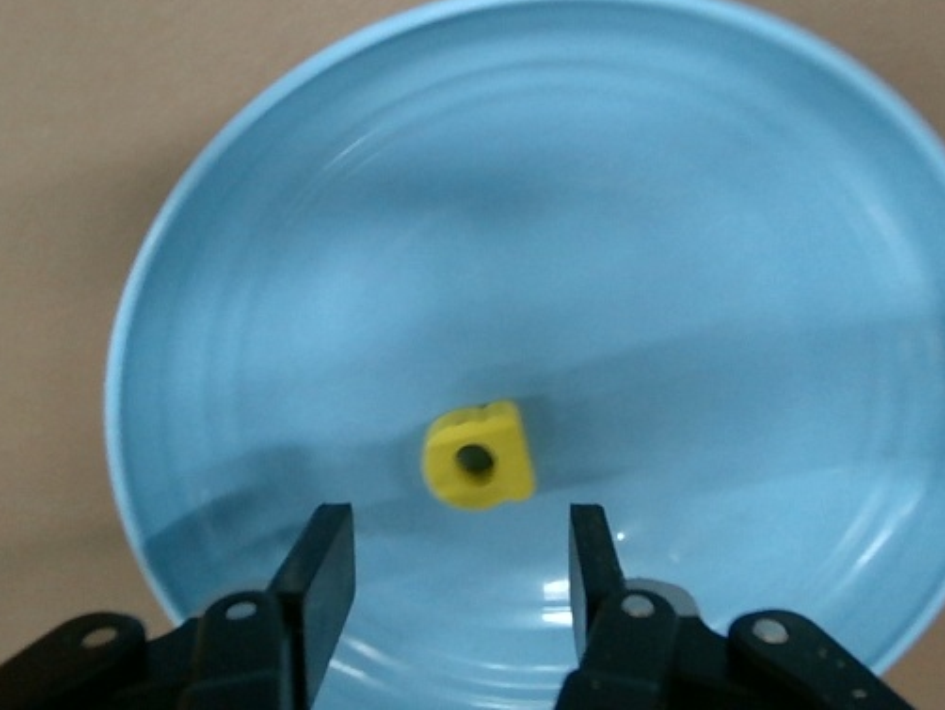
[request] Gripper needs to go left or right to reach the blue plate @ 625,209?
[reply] Relative to the end effector, the blue plate @ 625,209 falls on the right.
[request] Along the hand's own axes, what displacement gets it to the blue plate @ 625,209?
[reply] Using the gripper's own axes, the move from the fingertips to the blue plate @ 625,209 is 0.038 meters to the right, 0.075 meters up and 0.007 meters forward.
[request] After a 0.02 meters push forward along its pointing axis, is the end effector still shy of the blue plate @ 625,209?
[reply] No
